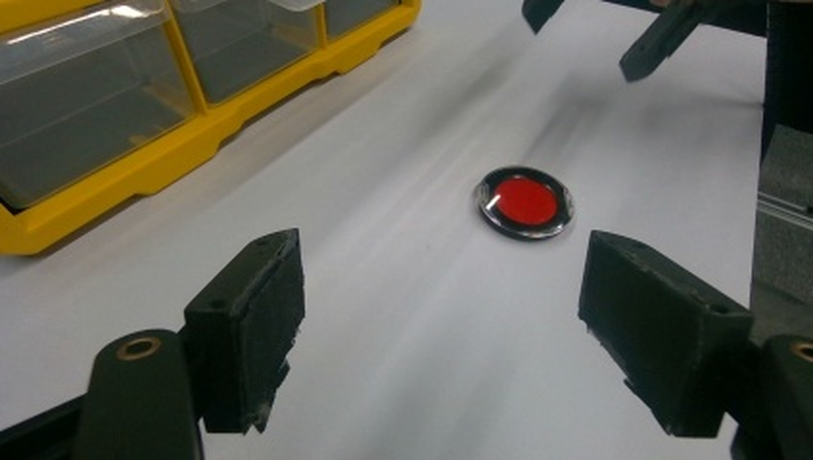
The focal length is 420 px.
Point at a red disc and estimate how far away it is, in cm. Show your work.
Pixel: (526, 202)
Opposite edges: (498, 189), (554, 214)
Size in pixels = √((554 − 498)² + (214 − 189)²) = 61 px
Real size ≈ 3.9 cm
Depth = focal length × real size ÷ size in pixels = 420 × 3.9 ÷ 61 = 26.9 cm
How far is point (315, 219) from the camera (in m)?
0.265
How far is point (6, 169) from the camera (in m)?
0.210
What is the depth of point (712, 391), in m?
0.069
